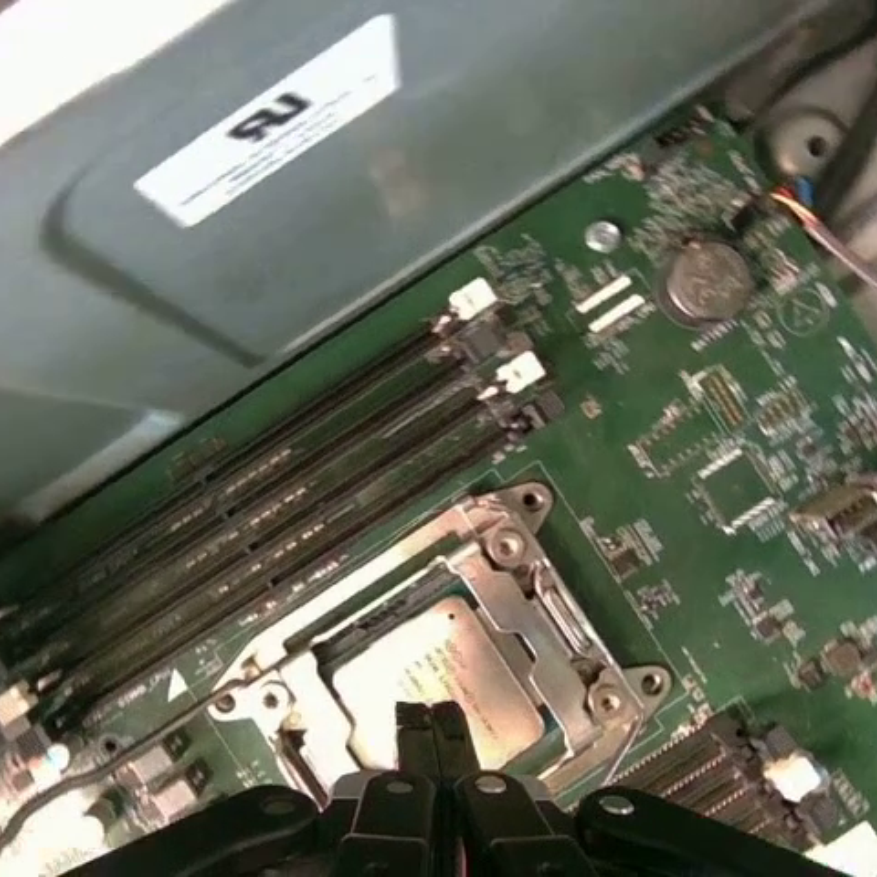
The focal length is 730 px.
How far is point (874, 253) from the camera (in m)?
0.200
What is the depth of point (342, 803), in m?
0.110
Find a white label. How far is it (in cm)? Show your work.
Location: (349, 77)
Opposite edges: (158, 207), (395, 47)
Size in pixels = sqrt((395 - 158)**2 + (207 - 47)**2) = 286 px
True size ~ 3.1 cm
Distance from the camera = focal length * true size / size in pixels = 730 * 3.1 / 286 = 7.9 cm
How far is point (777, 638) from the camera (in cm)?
18.3
